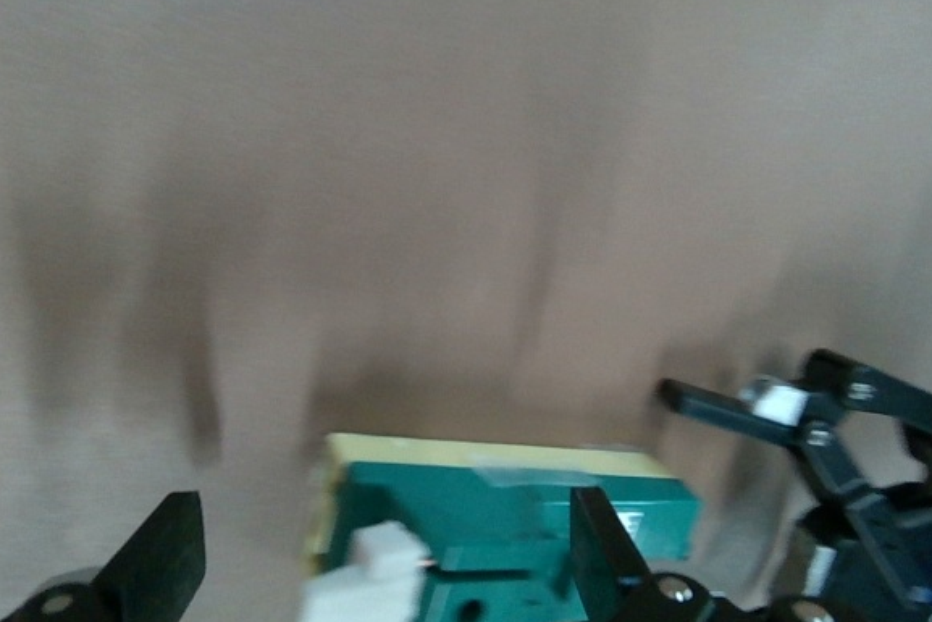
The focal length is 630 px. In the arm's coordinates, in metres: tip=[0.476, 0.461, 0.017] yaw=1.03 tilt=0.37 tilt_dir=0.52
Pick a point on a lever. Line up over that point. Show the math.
Lever: at (369, 593)
Where the gripper would land: (387, 499)
Error right in the picture ≈ -0.012 m
Error up in the picture ≈ -0.004 m
Picture right, in the arm's axes = (cos(yaw), sin(yaw)) = (cos(1.03), sin(1.03)) = (0.515, 0.857)
Picture up, in the arm's axes = (-sin(yaw), cos(yaw)) = (-0.857, 0.515)
Move = error right × picture right + error up × picture up = -0.012 × (0.515, 0.857) + (-0.004) × (-0.857, 0.515) = (-0.003, -0.012) m
Goal = tip + move = (0.476, 0.461) + (-0.003, -0.012) = (0.473, 0.449) m
Distance to move = √((-0.003)² + (-0.012)²) = 0.012 m
Lined up to begin with (within 0.02 m)? 0.012 < 0.02, so yes
